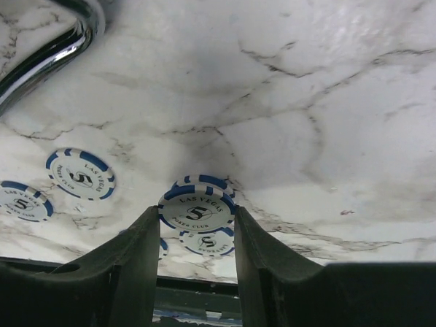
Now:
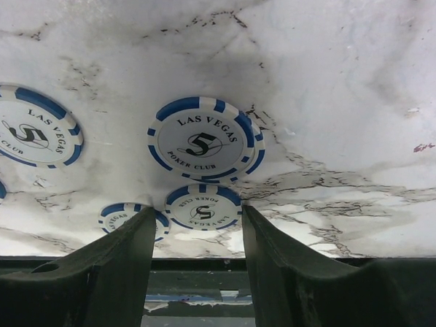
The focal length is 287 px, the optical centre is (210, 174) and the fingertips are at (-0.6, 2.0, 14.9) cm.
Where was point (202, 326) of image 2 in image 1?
out of view
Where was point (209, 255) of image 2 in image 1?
[197, 277]
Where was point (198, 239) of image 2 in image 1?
[189, 263]
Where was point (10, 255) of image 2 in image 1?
[39, 260]
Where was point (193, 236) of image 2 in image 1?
[185, 259]
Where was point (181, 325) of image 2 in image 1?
out of view
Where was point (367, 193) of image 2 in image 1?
[314, 240]
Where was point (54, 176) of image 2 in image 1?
[90, 205]
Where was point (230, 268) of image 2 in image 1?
[215, 291]
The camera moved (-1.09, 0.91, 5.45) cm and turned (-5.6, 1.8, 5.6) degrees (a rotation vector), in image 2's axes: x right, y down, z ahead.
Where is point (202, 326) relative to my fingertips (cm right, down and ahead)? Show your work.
Same point in image 1: out of view, so can't triangulate
Estimated depth ≈ 35.1 cm
Right of the camera = (x − centre x) × depth / focal length = (202 − 210) × 35.1 / 287 = -1.0 cm
Down from the camera = (y − centre y) × depth / focal length = (326 − 174) × 35.1 / 287 = 18.6 cm
From the fingertips = (right, down, depth) − fingertips = (-1.0, 18.6, 35.1) − (-0.6, 2.0, 14.9) = (-0.4, 16.6, 20.2) cm
If I closed now, would that point be between the fingertips? no
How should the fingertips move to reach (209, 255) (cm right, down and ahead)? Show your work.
Same point in image 1: (197, 277)
Lens distortion: small
Corrected for the turn = (197, 277) rotated by (5.6, -1.8, -5.6) degrees = (197, 248)
Shift in x = 197 − 209 = -12 px
Pixels from centre = 197 − 210 = -13 px
Depth = (focal length × move right − pixels from centre × move ahead) / shift = (287 × (-1.09) − (-13) × 5.45) / (-12) = (-312.83 − (-70.85)) / (-12) = -241.98 / (-12) = 20.2 cm
Right of the camera = (x − centre x) × depth / focal length = (209 − 210) × 20.2 / 287 = -0.1 cm
Down from the camera = (y − centre y) × depth / focal length = (255 − 174) × 20.2 / 287 = 5.7 cm
From the fingertips = (right, down, depth) − fingertips = (-0.1, 5.7, 20.2) − (-0.6, 2.0, 14.9) = (0.5, 3.7, 5.3) cm
If I closed now, would that point be between the fingertips? no
